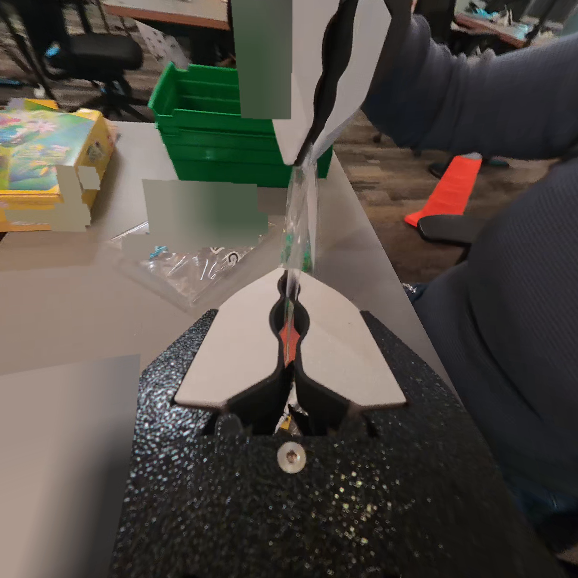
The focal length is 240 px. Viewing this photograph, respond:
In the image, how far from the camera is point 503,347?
0.914 ft

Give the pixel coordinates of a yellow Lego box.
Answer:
(47, 156)

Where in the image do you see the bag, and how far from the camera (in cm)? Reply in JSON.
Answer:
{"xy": [299, 219], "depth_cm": 11.8}

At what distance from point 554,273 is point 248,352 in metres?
0.326

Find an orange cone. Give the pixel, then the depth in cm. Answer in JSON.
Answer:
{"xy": [450, 191], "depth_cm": 140.9}

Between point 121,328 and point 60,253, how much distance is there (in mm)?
164

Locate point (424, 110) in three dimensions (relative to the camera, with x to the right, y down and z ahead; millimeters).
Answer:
(169, -222, 302)

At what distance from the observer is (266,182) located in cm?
47.8

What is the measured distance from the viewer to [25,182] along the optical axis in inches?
12.93

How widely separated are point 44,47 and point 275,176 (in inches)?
80.01

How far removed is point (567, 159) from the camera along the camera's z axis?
11.22 inches

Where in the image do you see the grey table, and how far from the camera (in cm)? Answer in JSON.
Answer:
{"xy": [62, 312], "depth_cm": 29.5}

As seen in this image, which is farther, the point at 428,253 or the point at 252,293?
the point at 428,253

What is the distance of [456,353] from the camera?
1.093ft

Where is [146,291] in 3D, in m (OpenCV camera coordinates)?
(-0.191, 0.003, 0.325)

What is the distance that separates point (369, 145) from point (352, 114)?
251.2 centimetres

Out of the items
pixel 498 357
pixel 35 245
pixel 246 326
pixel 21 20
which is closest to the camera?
pixel 246 326

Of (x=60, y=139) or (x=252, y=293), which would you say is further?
(x=60, y=139)

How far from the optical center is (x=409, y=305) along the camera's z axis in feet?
1.195

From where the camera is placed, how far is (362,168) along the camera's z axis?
1.988 metres

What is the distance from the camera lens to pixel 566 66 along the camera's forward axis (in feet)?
0.831
